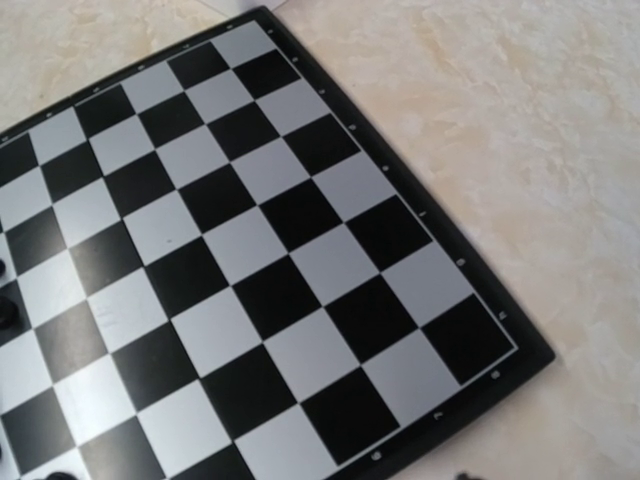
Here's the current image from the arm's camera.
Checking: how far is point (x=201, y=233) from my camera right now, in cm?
24.9 cm
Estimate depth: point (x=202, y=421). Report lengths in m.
0.209 m
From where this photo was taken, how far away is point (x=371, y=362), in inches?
8.6 in
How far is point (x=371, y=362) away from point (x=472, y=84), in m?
0.193 m
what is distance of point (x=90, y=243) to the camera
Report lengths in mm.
249 mm
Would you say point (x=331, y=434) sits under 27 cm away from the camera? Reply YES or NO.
YES
